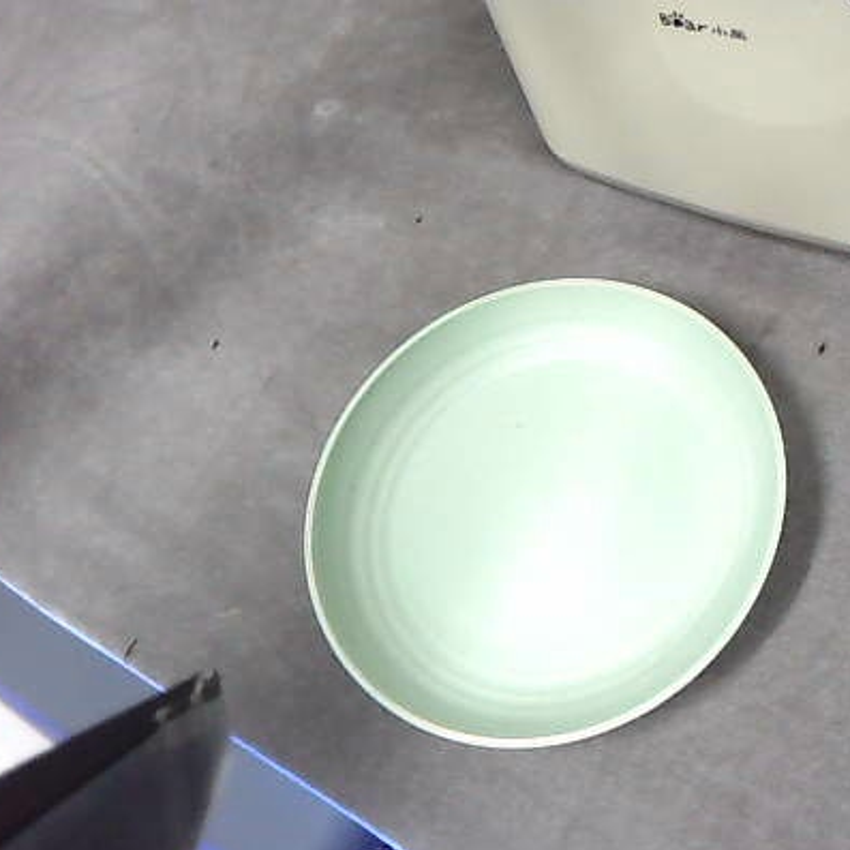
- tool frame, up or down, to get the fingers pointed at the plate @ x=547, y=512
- down
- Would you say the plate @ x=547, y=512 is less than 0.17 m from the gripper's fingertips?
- no
